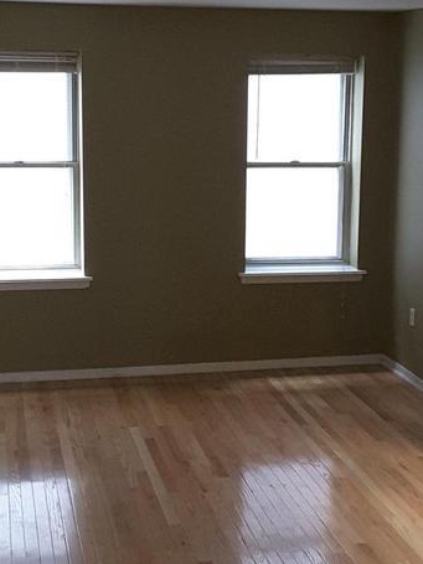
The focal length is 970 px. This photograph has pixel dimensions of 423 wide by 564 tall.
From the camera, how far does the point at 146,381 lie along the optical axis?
6.08 meters

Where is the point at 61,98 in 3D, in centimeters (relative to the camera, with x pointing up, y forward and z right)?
(110, 580, -90)

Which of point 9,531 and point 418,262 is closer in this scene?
point 9,531

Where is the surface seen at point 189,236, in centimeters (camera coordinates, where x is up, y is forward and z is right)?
(29, 607, -14)

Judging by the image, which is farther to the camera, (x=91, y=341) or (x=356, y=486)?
(x=91, y=341)

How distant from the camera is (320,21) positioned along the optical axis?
19.8ft

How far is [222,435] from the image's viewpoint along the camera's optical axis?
5.19m

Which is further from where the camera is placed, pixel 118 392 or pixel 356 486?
pixel 118 392

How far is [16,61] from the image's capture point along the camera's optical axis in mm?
5662

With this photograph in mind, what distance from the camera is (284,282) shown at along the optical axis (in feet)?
20.6

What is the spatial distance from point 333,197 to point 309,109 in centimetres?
61

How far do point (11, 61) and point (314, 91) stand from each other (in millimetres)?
1920

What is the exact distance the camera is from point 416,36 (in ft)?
19.5

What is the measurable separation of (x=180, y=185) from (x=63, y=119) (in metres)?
0.81

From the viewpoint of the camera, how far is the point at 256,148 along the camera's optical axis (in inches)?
242

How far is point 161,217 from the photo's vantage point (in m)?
6.01

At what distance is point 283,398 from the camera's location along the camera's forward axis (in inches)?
229

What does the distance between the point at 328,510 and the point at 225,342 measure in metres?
2.12

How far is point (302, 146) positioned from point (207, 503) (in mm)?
2739

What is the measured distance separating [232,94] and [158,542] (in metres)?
3.01

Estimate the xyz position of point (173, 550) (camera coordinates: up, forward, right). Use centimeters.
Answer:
(-107, 389, -15)
